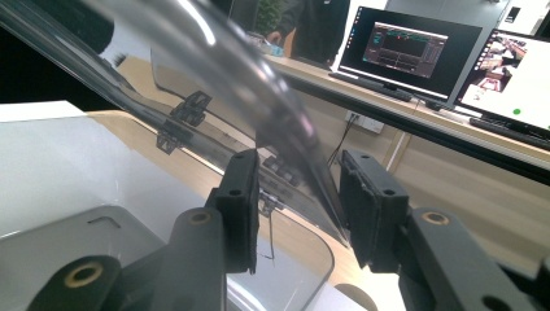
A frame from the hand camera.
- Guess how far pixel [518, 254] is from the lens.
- about 112.1 cm
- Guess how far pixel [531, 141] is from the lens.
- about 113.9 cm
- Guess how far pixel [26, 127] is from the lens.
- about 20.6 cm
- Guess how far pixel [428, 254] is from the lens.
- about 5.8 cm
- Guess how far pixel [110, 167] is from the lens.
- about 27.1 cm
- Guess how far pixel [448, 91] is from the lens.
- about 137.3 cm
